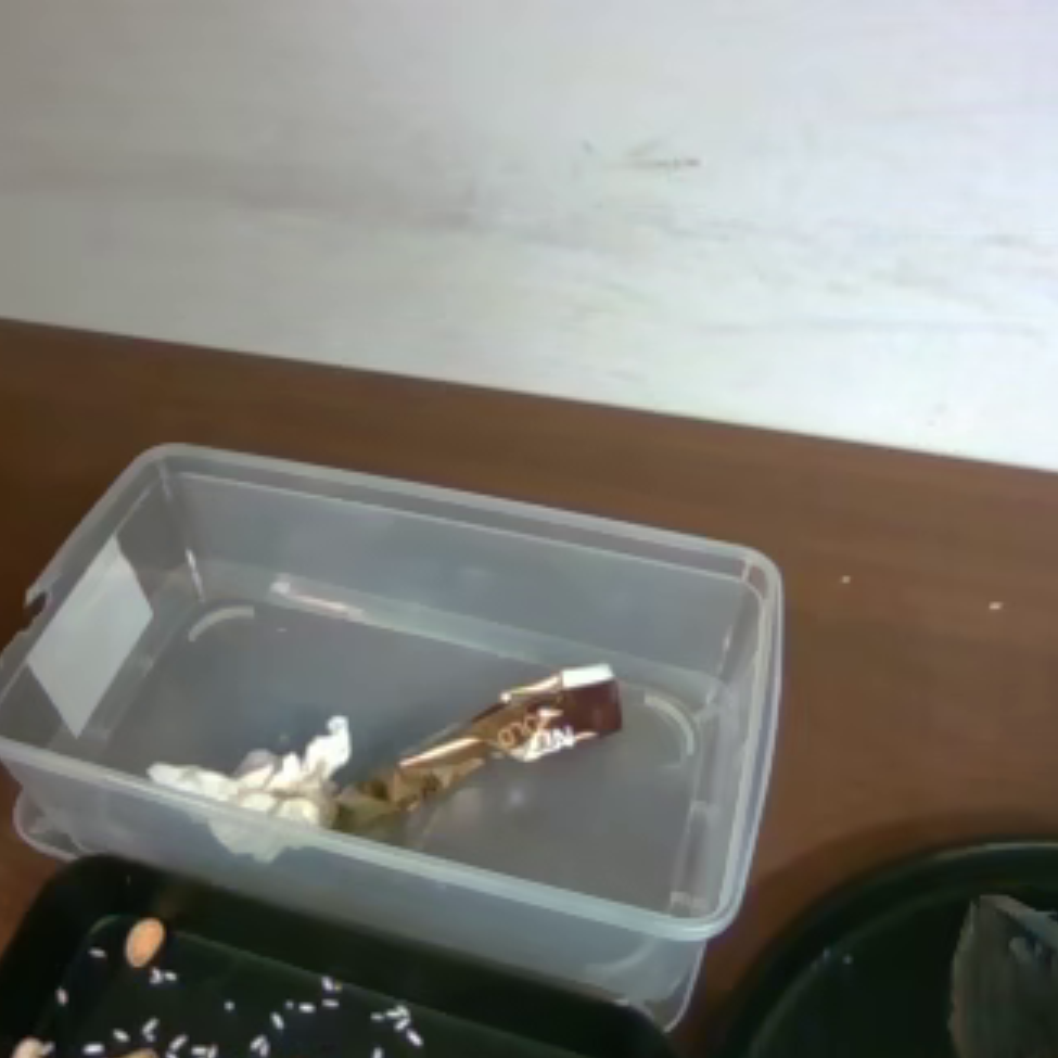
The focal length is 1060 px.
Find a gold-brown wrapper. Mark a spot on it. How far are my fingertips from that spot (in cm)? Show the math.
Where the fingertips would meet: at (437, 962), depth: about 9.5 cm
Gold-brown wrapper: at (551, 714), depth: about 49.9 cm
Ahead = object depth - fingertip depth = 49.9 - 9.5 = 40.4 cm
Right of the fingertips: about 5.0 cm
Down from the fingertips: about 2.6 cm
Distance = sqrt(ahead^2 + right^2 + down^2) = sqrt(40.4^2 + 5.0^2 + 2.6^2) = 40.8 cm
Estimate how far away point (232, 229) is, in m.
0.684
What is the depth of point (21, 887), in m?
0.489
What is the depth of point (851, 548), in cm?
60.7
